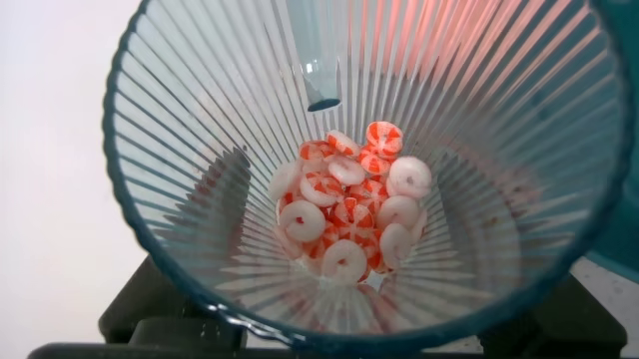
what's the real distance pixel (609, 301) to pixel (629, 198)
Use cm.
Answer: 6.8 centimeters
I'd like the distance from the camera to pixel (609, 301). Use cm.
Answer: 20.9 centimeters
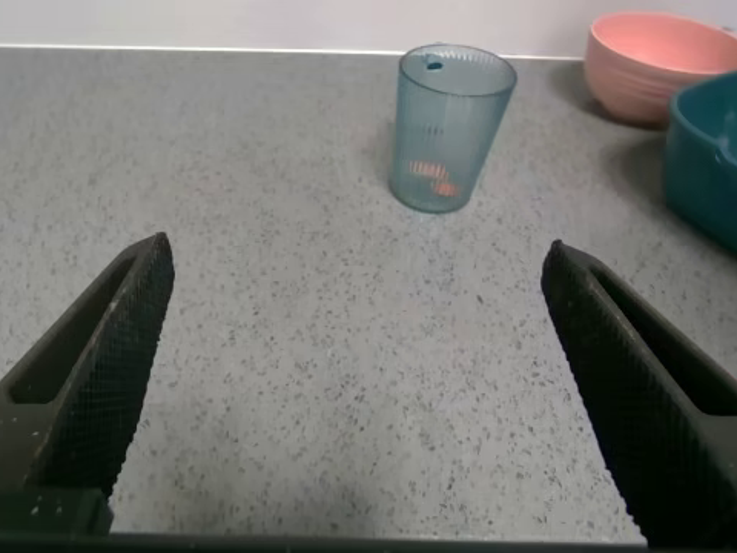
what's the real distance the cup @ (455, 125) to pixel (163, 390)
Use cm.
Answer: 26.2 centimeters
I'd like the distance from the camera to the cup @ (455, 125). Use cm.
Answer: 35.6 centimeters
